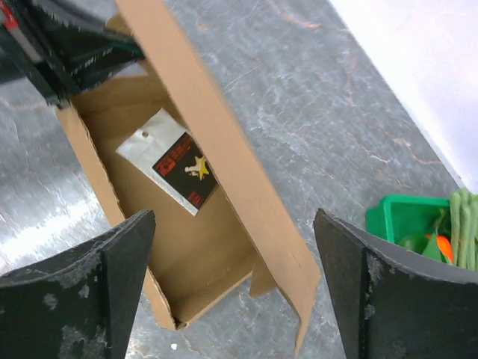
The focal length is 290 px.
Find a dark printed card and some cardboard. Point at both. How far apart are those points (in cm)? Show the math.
Dark printed card: pixel (183, 166), depth: about 38.5 cm
Cardboard: pixel (211, 250), depth: about 38.0 cm
Gap in the image plane: about 11.6 cm
Depth gap = 38.5 - 38.0 = 0.5 cm
Total distance = sqrt(gap in the image plane^2 + depth gap^2) = sqrt(11.6^2 + 0.5^2) = 11.6 cm
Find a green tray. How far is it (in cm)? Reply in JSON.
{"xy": [400, 216], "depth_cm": 48.6}
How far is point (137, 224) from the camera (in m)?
0.125
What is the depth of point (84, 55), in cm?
25.1
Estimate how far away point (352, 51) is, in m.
0.547
